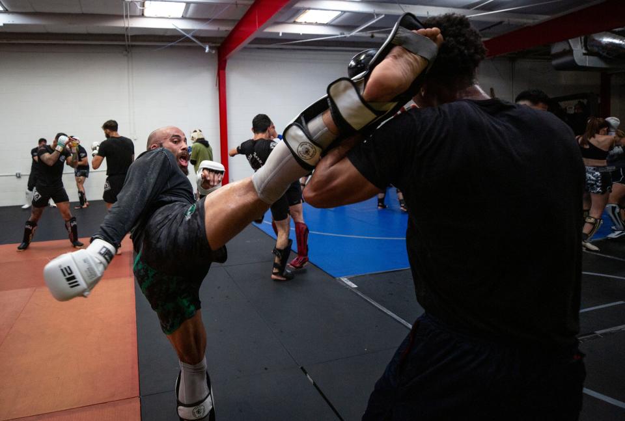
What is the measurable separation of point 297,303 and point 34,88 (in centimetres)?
1027

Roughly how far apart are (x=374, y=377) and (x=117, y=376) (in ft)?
5.58

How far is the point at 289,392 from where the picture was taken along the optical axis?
2736 mm

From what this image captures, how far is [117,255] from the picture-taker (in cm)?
638

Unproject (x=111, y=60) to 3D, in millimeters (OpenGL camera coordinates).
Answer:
(-5143, 3822, -11445)

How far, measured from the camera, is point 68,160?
997 cm

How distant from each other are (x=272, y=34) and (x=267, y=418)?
10.7 meters

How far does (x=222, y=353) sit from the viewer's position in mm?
3275

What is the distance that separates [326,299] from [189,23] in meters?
8.50

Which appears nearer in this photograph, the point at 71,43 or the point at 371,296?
the point at 371,296

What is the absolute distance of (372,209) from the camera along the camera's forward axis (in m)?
9.42

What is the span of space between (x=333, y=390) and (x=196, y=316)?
3.50ft

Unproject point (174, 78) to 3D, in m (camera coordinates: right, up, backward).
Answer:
(-3.67, 3.52, -11.95)

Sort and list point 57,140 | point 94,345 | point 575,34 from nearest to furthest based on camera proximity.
point 94,345, point 57,140, point 575,34

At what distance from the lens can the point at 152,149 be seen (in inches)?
89.4

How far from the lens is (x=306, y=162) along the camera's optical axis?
1.26 m

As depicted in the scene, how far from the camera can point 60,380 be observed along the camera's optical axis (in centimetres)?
295

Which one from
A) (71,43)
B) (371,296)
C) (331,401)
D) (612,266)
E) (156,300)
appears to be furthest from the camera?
(71,43)

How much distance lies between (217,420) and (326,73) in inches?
474

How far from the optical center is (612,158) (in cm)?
621

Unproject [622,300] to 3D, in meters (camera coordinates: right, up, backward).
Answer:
(2.81, -0.82, -4.06)

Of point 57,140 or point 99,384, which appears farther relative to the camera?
point 57,140

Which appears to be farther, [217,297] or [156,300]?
[217,297]
